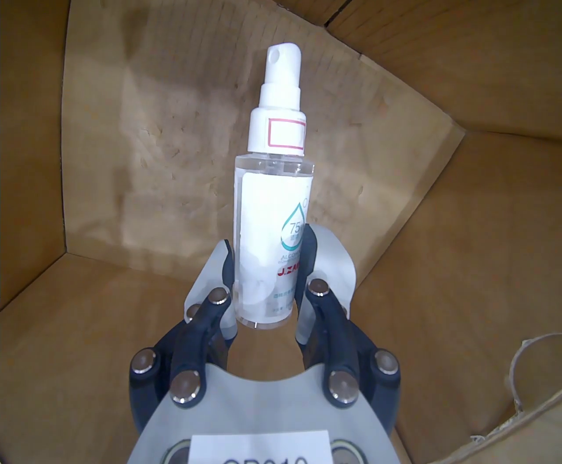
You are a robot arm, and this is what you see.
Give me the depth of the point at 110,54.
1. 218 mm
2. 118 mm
2. 118 mm
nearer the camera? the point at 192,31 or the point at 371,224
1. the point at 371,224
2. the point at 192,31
2. the point at 192,31
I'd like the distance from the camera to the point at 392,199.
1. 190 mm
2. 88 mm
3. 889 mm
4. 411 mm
1. 190 mm
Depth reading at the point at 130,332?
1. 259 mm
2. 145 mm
2. 145 mm
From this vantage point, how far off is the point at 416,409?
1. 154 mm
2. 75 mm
1. 154 mm
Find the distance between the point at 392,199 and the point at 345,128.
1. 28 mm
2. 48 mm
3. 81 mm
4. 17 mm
3. 81 mm
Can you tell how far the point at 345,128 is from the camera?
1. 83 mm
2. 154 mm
2. 154 mm
